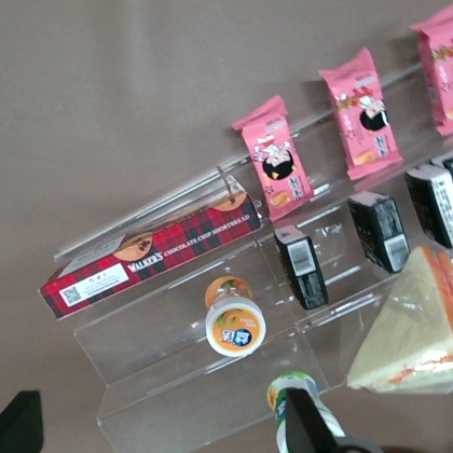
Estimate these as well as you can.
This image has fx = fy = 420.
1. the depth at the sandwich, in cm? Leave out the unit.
30.7
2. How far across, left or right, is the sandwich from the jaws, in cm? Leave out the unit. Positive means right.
+18.7
